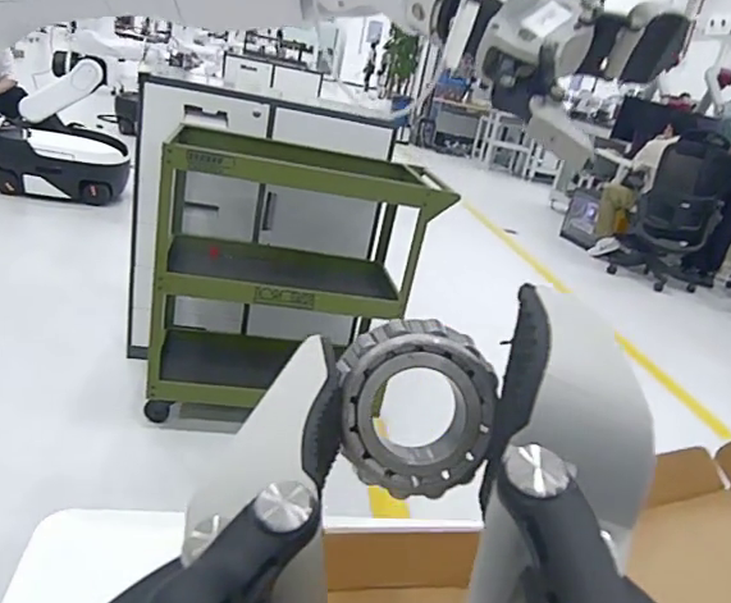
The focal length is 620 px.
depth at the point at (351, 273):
1.72 metres
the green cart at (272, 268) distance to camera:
1.66 metres
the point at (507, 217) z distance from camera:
4.52 metres
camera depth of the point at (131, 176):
3.52 metres
